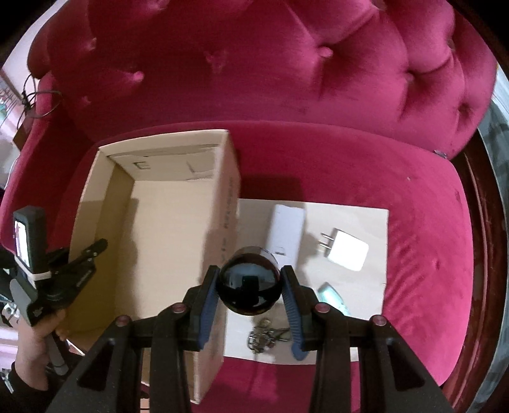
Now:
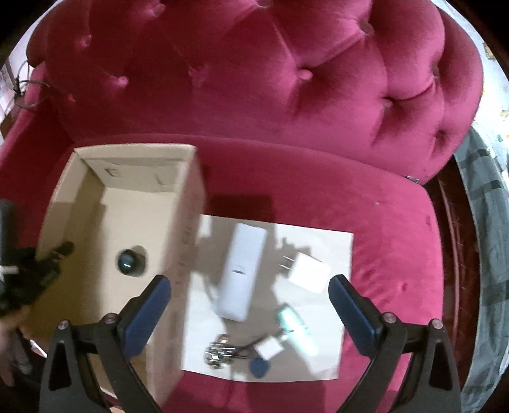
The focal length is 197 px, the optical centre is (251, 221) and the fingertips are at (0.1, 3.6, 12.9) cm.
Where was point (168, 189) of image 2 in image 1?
[202, 176]
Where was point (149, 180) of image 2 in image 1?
[181, 169]
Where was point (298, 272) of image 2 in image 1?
[338, 250]
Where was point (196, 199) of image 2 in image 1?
[232, 183]
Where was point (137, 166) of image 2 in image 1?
[167, 156]
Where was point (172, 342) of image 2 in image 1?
[216, 329]
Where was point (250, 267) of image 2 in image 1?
[291, 247]
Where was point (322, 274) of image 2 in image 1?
[361, 252]
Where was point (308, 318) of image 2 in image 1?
[347, 298]
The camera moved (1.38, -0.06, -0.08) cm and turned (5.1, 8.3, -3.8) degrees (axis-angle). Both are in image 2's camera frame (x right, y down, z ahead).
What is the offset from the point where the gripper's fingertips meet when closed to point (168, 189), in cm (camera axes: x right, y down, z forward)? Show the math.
In image 1: (202, 176)
Lens distortion: small
Without the rotation = (202, 176) rotated by (-5.1, -8.3, 3.8) degrees = (174, 188)
Parallax in x = 174 - 168 = 6 px, too small to triangulate
Estimated depth ≈ 29.4 cm
Right of the camera ≈ -13.5 cm
Down from the camera ≈ -5.2 cm
From the fingertips = (right, down, depth) - fingertips = (-13.5, -5.2, 29.4) - (0.1, 3.6, 12.9) = (-13.6, -8.8, 16.5) cm
Between the fingers? no
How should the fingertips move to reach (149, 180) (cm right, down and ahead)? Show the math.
In image 1: (181, 169)
Lens distortion: too large to triangulate
Estimated depth ≈ 27.1 cm
Right of the camera ≈ -15.9 cm
Down from the camera ≈ -6.3 cm
From the fingertips = (right, down, depth) - fingertips = (-15.9, -6.3, 27.1) - (0.1, 3.6, 12.9) = (-16.0, -9.9, 14.2) cm
Between the fingers? no
